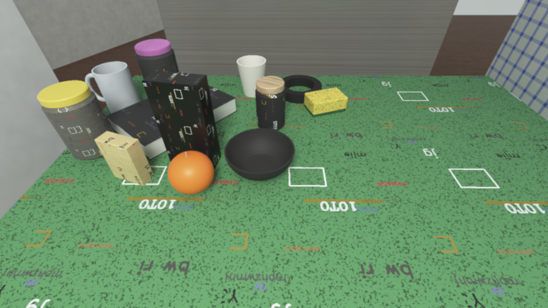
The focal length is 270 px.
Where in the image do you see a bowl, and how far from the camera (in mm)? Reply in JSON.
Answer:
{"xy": [259, 153], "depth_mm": 521}

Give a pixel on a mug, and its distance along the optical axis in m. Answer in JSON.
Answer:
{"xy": [114, 85], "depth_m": 0.584}

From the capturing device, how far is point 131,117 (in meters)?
0.56

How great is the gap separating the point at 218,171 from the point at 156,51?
1.072 feet

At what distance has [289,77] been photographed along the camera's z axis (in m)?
0.73

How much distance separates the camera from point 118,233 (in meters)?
0.40

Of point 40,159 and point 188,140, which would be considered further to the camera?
point 40,159

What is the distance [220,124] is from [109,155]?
0.23 metres

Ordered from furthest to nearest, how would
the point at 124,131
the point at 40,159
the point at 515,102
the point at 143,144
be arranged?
the point at 40,159 → the point at 515,102 → the point at 124,131 → the point at 143,144

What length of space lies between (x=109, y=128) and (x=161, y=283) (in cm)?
33.0

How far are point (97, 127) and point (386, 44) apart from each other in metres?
1.01

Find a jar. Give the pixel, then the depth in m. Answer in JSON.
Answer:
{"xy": [75, 117], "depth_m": 0.456}

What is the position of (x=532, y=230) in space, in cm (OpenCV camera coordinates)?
(37.8, 11.2, 39.4)

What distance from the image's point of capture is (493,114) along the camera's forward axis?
0.63 m

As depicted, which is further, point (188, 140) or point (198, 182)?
point (188, 140)

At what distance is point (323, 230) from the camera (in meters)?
0.40

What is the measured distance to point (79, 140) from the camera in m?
0.48

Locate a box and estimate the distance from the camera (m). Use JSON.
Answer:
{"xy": [183, 113], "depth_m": 0.425}

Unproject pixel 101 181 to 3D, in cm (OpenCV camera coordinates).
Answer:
(-30.4, 4.9, 47.6)

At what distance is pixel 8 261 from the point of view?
365 millimetres

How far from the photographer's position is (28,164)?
0.73m
